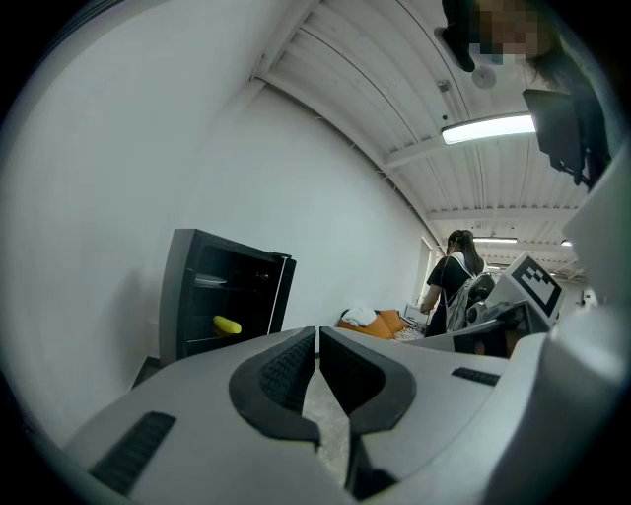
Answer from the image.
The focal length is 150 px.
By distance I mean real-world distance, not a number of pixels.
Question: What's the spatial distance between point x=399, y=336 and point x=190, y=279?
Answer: 2.193 meters.

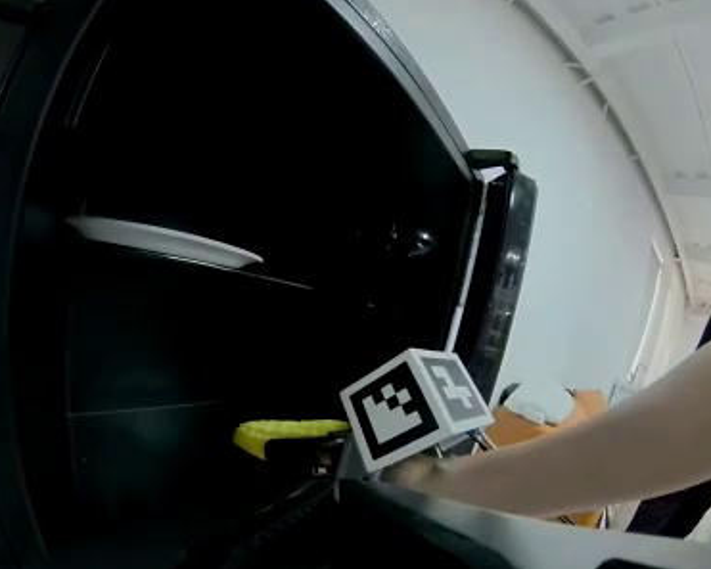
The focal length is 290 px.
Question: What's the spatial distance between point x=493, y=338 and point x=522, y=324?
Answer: 1.231 meters.

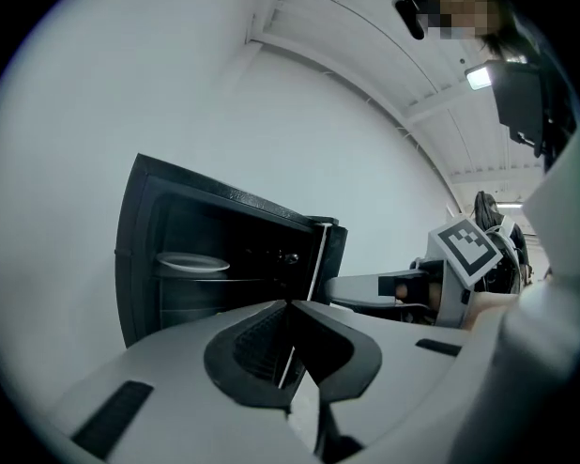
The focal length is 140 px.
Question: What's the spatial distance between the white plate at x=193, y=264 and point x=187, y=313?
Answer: 0.282 meters.

